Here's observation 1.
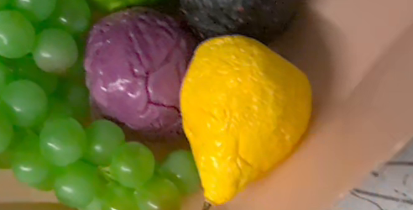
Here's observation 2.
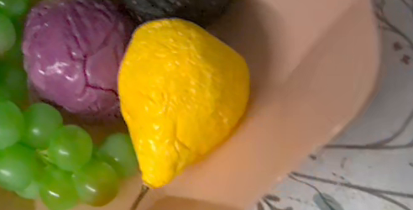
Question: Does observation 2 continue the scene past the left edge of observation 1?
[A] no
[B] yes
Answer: A

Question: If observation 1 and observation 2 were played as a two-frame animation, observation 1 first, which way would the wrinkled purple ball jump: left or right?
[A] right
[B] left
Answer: B

